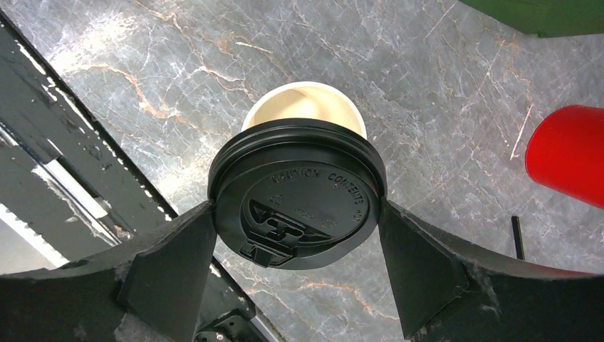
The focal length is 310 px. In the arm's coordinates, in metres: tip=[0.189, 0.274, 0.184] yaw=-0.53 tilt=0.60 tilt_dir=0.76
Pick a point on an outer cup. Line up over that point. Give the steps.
Outer cup: pixel (305, 100)
Where the gripper would land: (297, 206)
Offset right in the picture: about 0.018 m
Offset up in the picture: about 0.044 m
Picture right, in the arm's axes = (cos(yaw), sin(yaw)) = (cos(-0.53), sin(-0.53)) = (0.863, -0.506)
Picture up, in the arm's axes = (-sin(yaw), cos(yaw)) = (0.506, 0.863)
Move = offset right * picture right + offset up * picture up = 0.018 * (0.863, -0.506) + 0.044 * (0.506, 0.863) = (0.038, 0.029) m
Target = tip + move = (0.189, 0.274) + (0.038, 0.029) = (0.227, 0.303) m
Distance to move = sqrt(0.038^2 + 0.029^2) = 0.048 m
Lined up before the move (within 0.02 m)? 0.048 >= 0.02, so no
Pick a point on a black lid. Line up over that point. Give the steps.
Black lid: pixel (296, 187)
Where the gripper would land: (297, 206)
Offset right in the picture: about -0.003 m
Offset up in the picture: about 0.015 m
Picture right, in the arm's axes = (cos(yaw), sin(yaw)) = (cos(-0.53), sin(-0.53)) = (0.863, -0.506)
Picture up, in the arm's axes = (-sin(yaw), cos(yaw)) = (0.506, 0.863)
Move = offset right * picture right + offset up * picture up = -0.003 * (0.863, -0.506) + 0.015 * (0.506, 0.863) = (0.005, 0.014) m
Target = tip + move = (0.189, 0.274) + (0.005, 0.014) = (0.194, 0.288) m
Distance to move = sqrt(0.005^2 + 0.014^2) = 0.015 m
Lined up before the move (within 0.02 m)? 0.015 < 0.02, so yes
